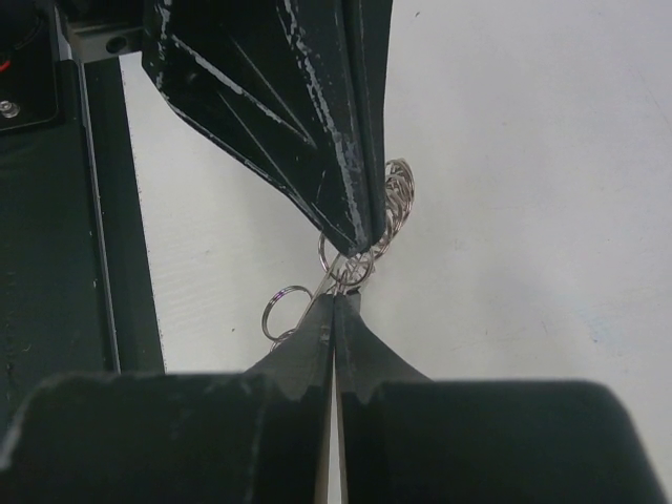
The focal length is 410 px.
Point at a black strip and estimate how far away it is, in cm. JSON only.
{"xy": [139, 343], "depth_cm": 28.4}
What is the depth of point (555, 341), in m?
0.291
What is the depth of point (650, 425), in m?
0.276
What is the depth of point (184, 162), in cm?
32.4
